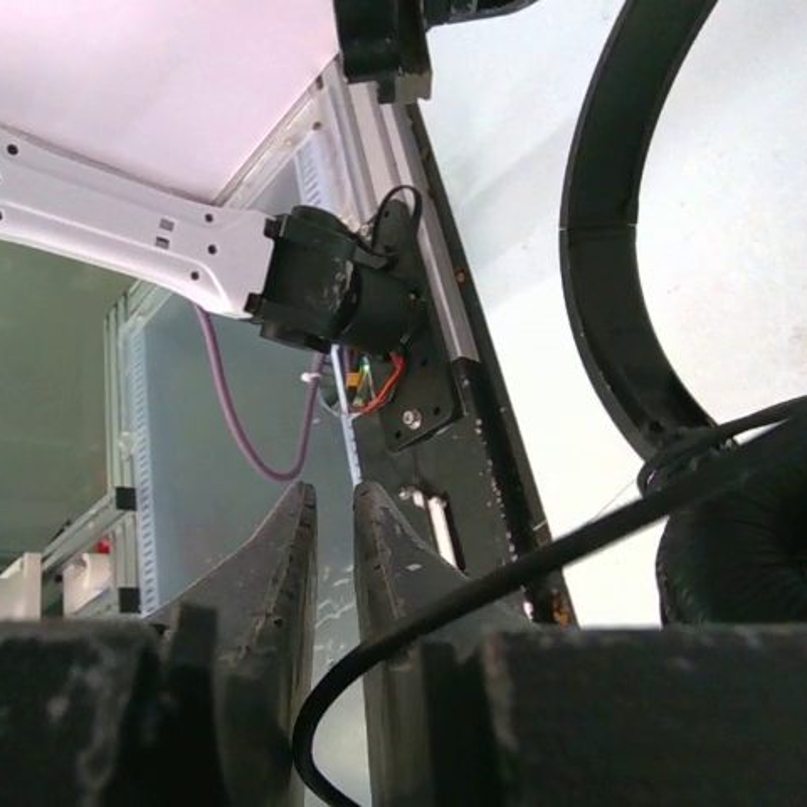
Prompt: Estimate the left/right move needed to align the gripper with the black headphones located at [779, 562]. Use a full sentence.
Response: The lateral shift required before the jaws line up with the black headphones located at [779, 562] is 0.090 m to the right.

